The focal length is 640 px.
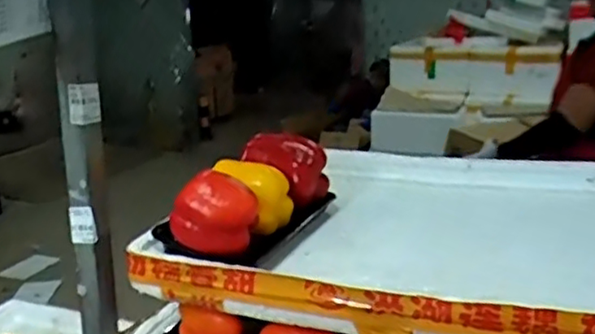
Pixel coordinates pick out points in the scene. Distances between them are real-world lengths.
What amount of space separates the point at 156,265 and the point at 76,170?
0.13 metres

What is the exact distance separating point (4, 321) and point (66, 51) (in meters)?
0.83

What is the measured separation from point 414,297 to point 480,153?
5.161 feet

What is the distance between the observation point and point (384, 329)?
57.7cm

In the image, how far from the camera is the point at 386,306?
22.36 inches

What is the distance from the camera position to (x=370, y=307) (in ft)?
1.88

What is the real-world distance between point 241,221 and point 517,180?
1.427 ft

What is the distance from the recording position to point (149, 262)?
0.66m

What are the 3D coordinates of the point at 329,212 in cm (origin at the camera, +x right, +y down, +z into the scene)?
(4.2, 5.9, 83.8)

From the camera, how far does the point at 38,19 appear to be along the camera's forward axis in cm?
63.5

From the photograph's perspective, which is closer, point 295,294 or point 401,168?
point 295,294

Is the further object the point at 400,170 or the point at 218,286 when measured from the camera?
the point at 400,170

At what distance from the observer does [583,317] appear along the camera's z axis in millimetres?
508

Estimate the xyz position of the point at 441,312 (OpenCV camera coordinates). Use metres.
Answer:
(0.122, 0.123, 0.549)

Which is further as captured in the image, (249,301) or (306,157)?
(306,157)

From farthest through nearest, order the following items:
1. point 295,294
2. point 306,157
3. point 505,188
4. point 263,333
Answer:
point 505,188
point 306,157
point 263,333
point 295,294

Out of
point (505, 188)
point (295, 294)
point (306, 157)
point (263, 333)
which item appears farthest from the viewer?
point (505, 188)

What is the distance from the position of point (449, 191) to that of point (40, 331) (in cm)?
86.3

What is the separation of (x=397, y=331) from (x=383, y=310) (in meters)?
0.02

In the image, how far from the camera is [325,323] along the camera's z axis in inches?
23.86

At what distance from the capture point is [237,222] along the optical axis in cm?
65.5

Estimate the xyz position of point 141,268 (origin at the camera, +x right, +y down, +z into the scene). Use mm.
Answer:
(-162, 105, 667)

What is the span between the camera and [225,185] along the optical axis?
0.67m
